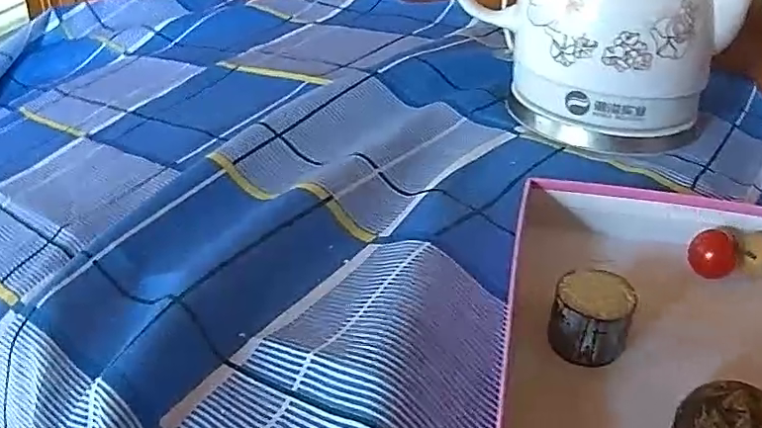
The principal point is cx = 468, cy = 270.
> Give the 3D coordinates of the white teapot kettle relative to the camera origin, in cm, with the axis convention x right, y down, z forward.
(9.0, -16.4, 36.2)
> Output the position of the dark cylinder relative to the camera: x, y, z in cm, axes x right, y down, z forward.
(5.0, 0.7, 23.9)
